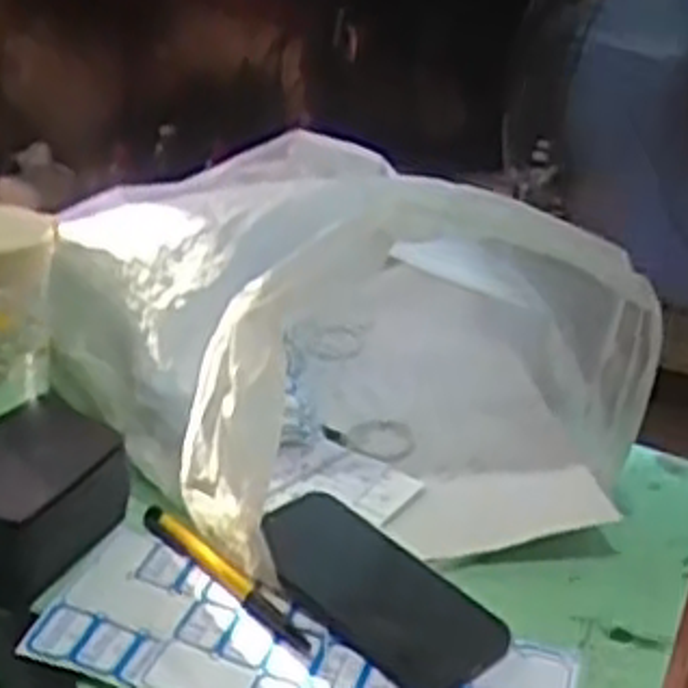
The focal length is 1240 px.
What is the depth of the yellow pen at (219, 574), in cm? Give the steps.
Opposite edges: (146, 510), (311, 648)
Physical span across the line of sight ≈ 11.6 cm
Apparent span = sqrt((311 - 146)^2 + (648 - 510)^2) = 215 px
Distance from the camera = focal length * physical span / apparent span = 1240 * 11.6 / 215 = 66.9 cm
